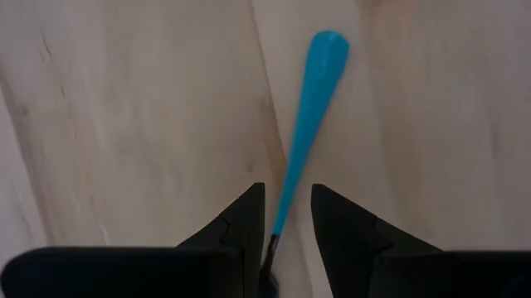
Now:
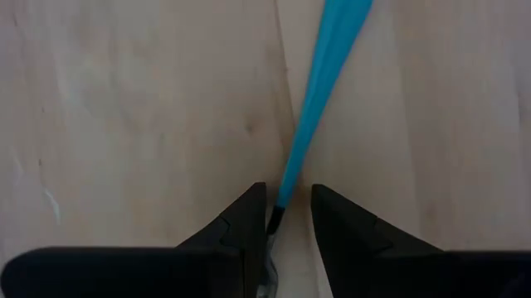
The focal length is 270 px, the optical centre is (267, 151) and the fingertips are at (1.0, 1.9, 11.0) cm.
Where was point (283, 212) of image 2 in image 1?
[278, 237]
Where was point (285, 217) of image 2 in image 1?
[281, 240]
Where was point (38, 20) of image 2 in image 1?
[80, 89]
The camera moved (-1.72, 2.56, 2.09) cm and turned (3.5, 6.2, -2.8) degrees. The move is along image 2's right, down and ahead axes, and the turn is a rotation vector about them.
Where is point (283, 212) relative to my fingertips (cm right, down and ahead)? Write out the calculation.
Same point in image 1: (278, 237)
Lens distortion: small
With the camera's turn undone = (278, 237) rotated by (-3.5, -6.2, 2.8) degrees = (244, 256)
Parallax in y = 256 - 212 = 44 px
Pixels from centre = 256 - 151 = 105 px
Depth = (focal length * move down - pixels from centre * move ahead) / parallax = (270 * 2.56 - 105 * 2.09) / 44 = (691.2 - 219.45) / 44 = 471.75 / 44 = 10.7 cm
Right of the camera = (x - centre x) * depth / focal length = (283 - 267) * 10.7 / 270 = 0.6 cm
Down from the camera = (y - centre y) * depth / focal length = (212 - 151) * 10.7 / 270 = 2.4 cm
Offset = (right, down, depth) - fingertips = (0.6, 2.4, 10.7) - (1.0, 1.9, 11.0) = (-0.4, 0.5, -0.3) cm
Between the fingers? yes
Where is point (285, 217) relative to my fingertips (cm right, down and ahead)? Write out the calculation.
Same point in image 1: (281, 240)
Lens distortion: small
With the camera's turn undone = (281, 240) rotated by (-3.5, -6.2, 2.8) degrees = (247, 259)
Parallax in y = 259 - 217 = 42 px
Pixels from centre = 259 - 151 = 108 px
Depth = (focal length * move down - pixels from centre * move ahead) / parallax = (270 * 2.56 - 108 * 2.09) / 42 = (691.2 - 225.72) / 42 = 465.48 / 42 = 11.1 cm
Right of the camera = (x - centre x) * depth / focal length = (285 - 267) * 11.1 / 270 = 0.7 cm
Down from the camera = (y - centre y) * depth / focal length = (217 - 151) * 11.1 / 270 = 2.7 cm
Offset = (right, down, depth) - fingertips = (0.7, 2.7, 11.1) - (1.0, 1.9, 11.0) = (-0.3, 0.8, 0.1) cm
Between the fingers? yes
